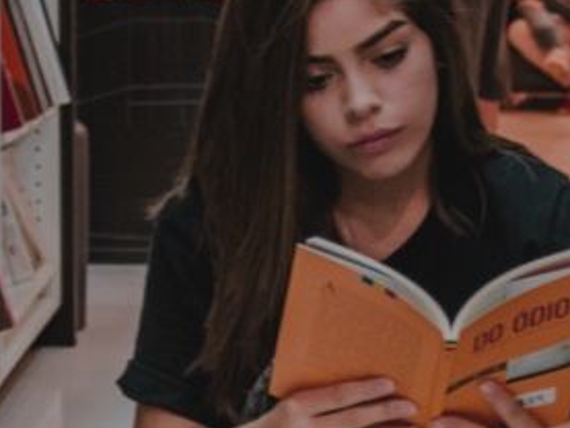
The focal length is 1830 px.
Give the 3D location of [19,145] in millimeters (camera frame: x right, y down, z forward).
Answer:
(-576, -149, 4015)

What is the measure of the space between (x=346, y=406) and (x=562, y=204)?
42 cm

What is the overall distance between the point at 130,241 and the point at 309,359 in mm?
3708

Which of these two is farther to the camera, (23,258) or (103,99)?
(103,99)

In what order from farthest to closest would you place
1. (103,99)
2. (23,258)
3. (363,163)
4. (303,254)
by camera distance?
(103,99)
(23,258)
(363,163)
(303,254)

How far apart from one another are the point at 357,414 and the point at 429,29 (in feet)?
1.24

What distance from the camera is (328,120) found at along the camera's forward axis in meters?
1.55

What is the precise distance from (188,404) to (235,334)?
82mm

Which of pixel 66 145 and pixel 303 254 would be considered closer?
pixel 303 254

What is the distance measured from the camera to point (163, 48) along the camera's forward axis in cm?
492

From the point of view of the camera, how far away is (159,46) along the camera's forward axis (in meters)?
4.92

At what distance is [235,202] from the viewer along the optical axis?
5.31 feet

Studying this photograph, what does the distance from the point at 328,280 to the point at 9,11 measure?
250 cm

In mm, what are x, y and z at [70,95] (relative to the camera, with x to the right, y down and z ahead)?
(-473, -261, 4085)

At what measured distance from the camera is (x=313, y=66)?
1.54 meters

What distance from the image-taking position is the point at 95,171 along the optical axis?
501cm

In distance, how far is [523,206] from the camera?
1708 mm

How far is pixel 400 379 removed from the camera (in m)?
1.38

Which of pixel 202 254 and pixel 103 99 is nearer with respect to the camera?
pixel 202 254

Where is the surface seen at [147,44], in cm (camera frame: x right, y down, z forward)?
(-37, -45, 492)

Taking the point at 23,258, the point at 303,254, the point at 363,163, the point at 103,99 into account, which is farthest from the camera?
the point at 103,99

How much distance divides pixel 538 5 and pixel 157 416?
882 cm

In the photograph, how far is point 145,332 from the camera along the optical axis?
166 cm
